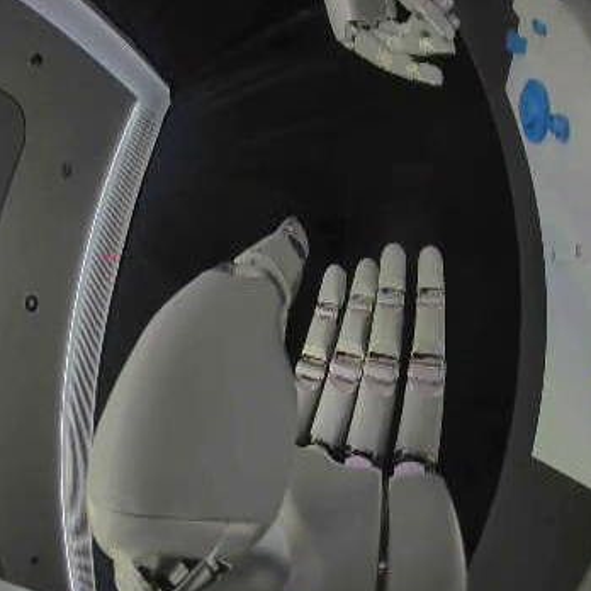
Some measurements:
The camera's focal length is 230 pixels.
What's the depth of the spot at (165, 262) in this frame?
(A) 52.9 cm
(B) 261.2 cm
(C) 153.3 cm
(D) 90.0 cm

(D) 90.0 cm

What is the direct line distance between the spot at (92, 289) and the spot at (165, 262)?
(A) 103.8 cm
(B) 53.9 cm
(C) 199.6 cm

(B) 53.9 cm

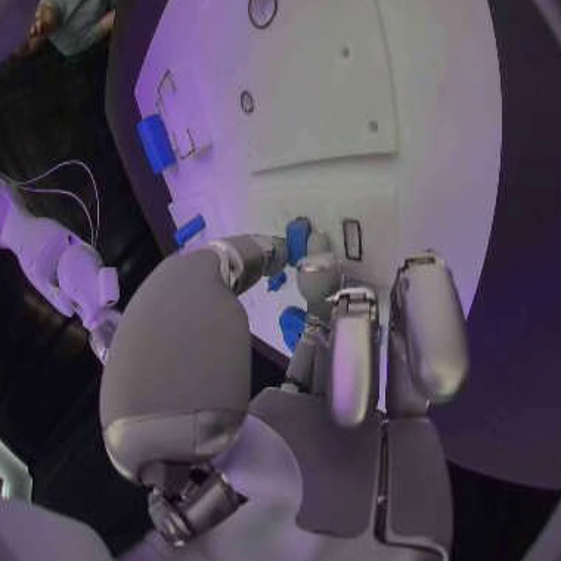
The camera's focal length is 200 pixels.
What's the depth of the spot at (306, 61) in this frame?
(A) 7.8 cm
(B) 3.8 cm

(A) 7.8 cm

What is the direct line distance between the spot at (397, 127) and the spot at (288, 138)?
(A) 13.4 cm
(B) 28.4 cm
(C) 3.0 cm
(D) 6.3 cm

(D) 6.3 cm

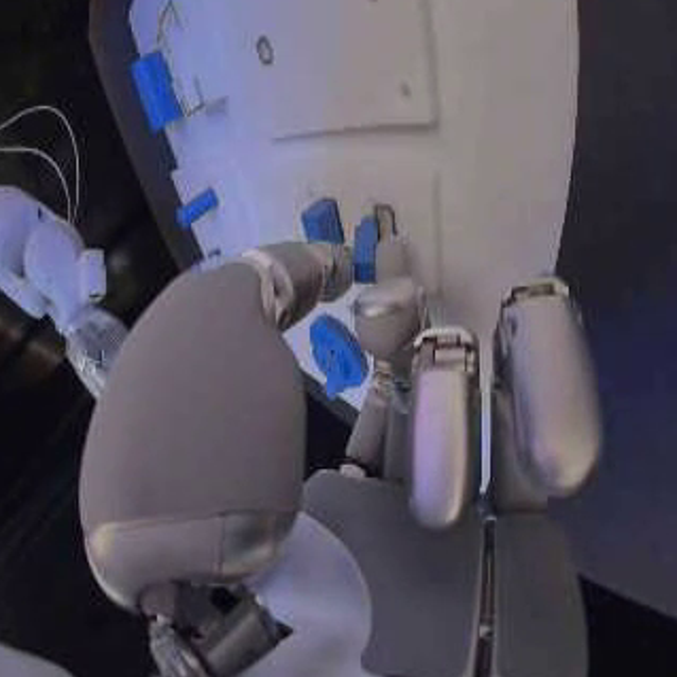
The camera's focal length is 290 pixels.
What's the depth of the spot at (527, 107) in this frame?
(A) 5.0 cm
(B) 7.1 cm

(B) 7.1 cm

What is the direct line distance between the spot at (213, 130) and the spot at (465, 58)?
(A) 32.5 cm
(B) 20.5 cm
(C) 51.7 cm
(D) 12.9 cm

(B) 20.5 cm

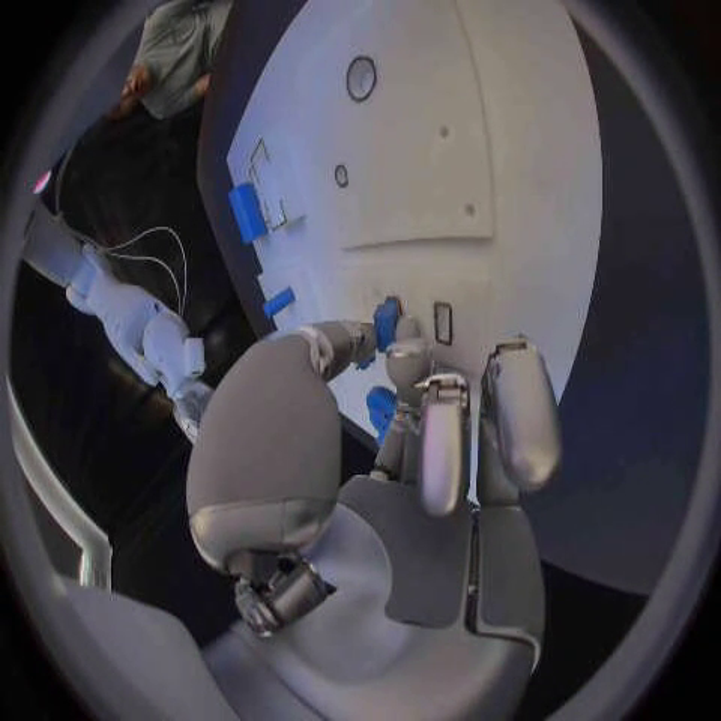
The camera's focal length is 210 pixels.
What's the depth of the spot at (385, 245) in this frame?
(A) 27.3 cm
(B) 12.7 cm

(B) 12.7 cm

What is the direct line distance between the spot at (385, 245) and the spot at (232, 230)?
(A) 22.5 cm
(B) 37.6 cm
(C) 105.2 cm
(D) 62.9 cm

(B) 37.6 cm

